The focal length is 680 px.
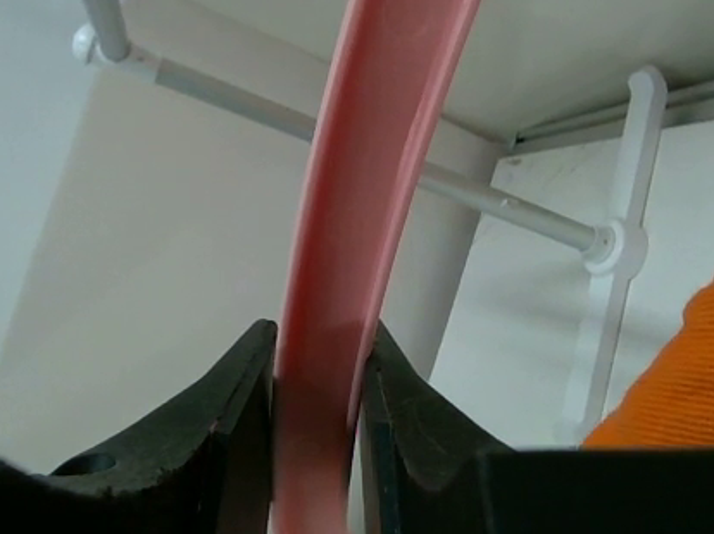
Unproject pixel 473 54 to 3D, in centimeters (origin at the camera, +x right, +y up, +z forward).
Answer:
(12.7, 23.4, 74.2)

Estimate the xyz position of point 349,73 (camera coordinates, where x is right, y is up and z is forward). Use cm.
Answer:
(-0.1, 2.6, 9.1)

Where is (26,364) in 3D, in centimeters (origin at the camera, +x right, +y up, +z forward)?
(-39.6, -11.7, 81.0)

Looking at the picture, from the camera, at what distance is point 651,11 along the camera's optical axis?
21.84 inches

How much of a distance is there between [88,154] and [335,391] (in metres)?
0.788

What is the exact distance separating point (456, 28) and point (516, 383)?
703 millimetres

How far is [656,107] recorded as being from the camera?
0.647 metres

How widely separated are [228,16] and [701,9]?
52.9cm

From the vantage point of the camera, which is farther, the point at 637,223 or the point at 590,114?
the point at 590,114

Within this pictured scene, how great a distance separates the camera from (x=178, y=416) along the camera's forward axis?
89 millimetres

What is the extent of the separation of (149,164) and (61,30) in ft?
0.595

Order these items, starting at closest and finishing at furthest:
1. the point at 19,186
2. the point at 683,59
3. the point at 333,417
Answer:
the point at 333,417 < the point at 683,59 < the point at 19,186

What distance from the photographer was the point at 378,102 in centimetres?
9.3

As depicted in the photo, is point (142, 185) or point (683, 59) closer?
point (683, 59)

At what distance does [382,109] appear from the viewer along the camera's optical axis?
0.093m

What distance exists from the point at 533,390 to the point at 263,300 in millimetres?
370

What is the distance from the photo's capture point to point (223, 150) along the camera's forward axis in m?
0.859

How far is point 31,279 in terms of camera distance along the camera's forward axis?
0.801 meters

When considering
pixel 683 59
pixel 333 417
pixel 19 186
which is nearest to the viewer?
pixel 333 417

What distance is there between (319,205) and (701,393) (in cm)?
10.5

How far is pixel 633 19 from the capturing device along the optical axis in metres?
0.574

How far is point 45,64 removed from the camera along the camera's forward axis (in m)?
0.763

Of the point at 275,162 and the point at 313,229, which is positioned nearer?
the point at 313,229
